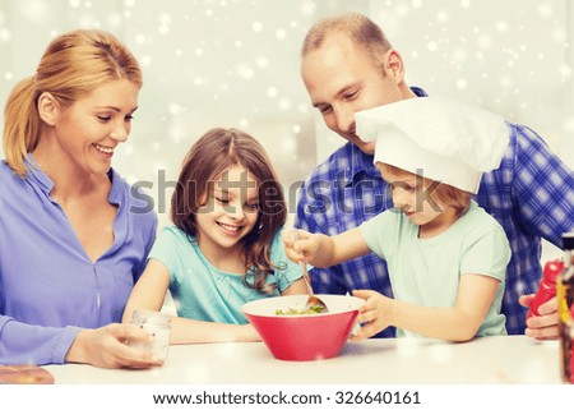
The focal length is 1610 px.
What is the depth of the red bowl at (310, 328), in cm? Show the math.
Opposite edges: (243, 312), (358, 312)
True size ≈ 20.0 cm
Apparent size = 358 - 243 = 115 px
Depth = focal length · true size / apparent size = 1610 · 20.0 / 115 = 280.0 cm
